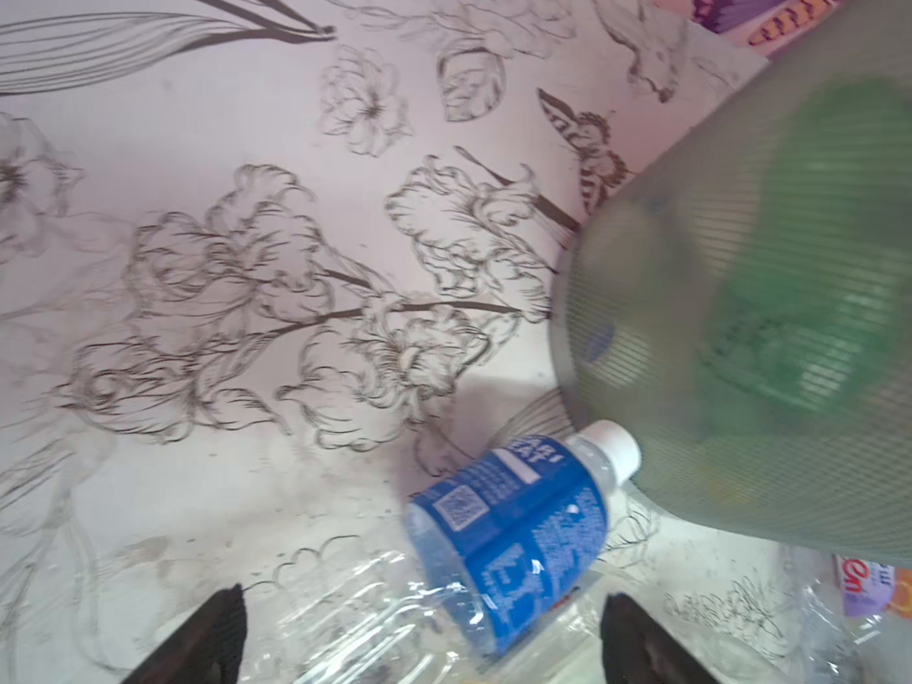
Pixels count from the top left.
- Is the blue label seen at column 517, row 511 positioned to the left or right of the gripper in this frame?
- Right.
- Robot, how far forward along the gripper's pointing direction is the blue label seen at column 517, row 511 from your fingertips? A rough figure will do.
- Approximately 3in.
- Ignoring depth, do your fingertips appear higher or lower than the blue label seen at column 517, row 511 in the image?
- Lower.
